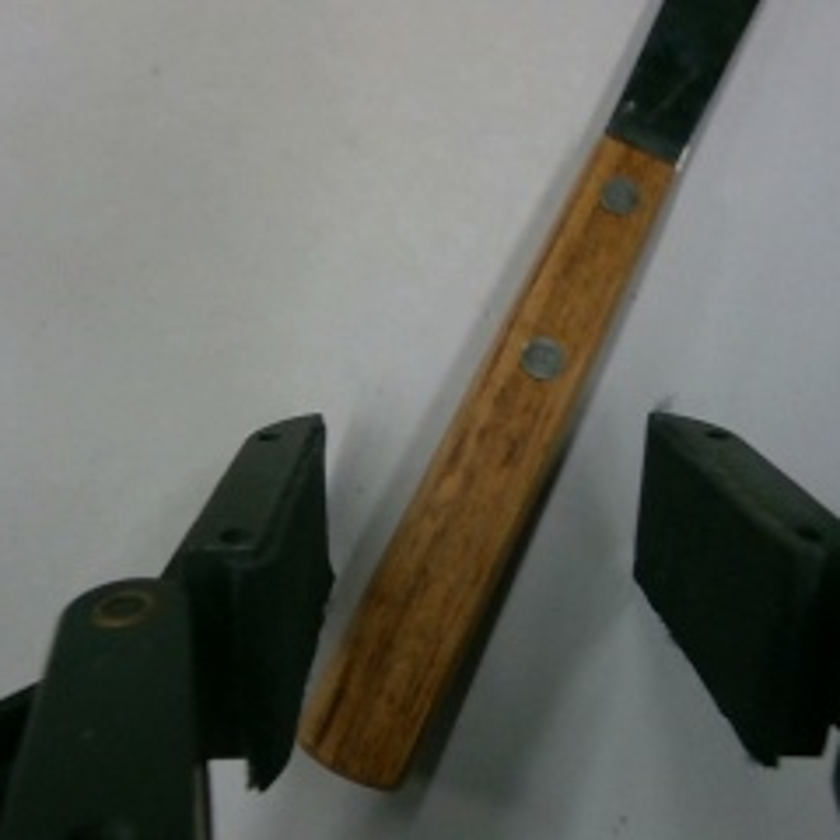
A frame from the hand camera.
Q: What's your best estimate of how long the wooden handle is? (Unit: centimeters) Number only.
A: 9.7
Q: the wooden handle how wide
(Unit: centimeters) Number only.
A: 1.5
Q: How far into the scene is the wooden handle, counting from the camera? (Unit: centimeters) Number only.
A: 10.3
